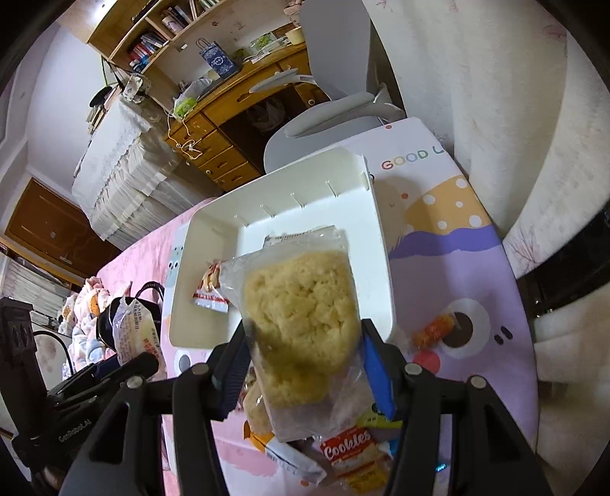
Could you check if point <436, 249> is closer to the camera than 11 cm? No.
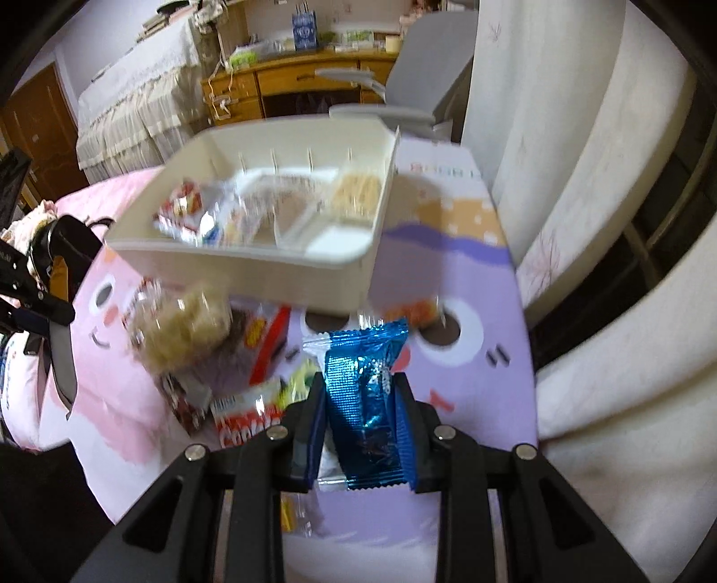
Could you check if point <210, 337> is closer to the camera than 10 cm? No.
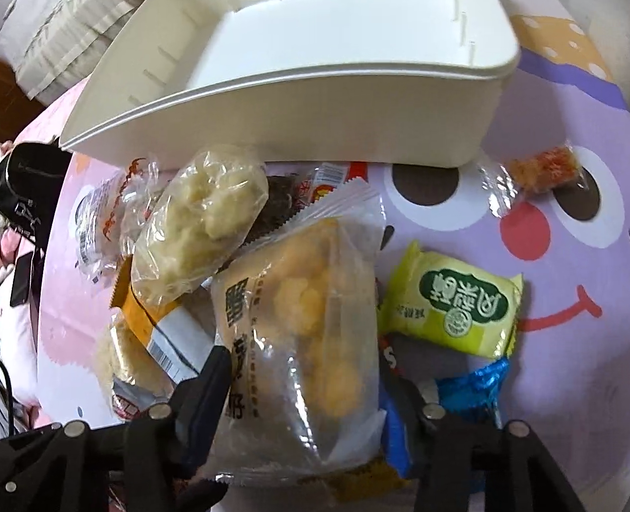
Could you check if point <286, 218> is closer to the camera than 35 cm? Yes.
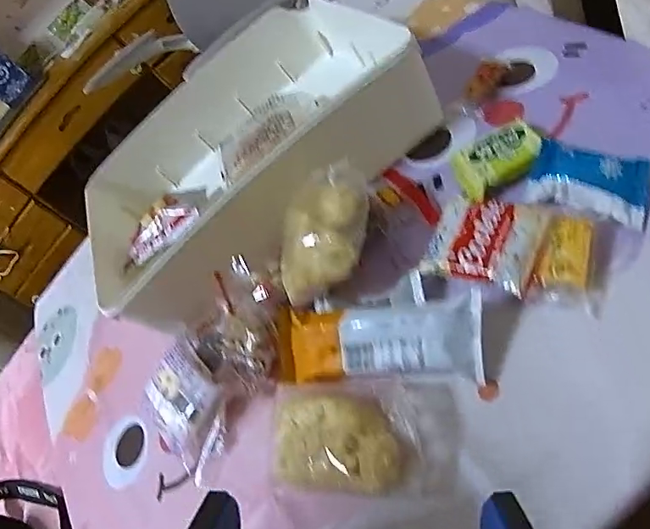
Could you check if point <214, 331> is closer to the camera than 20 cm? No.
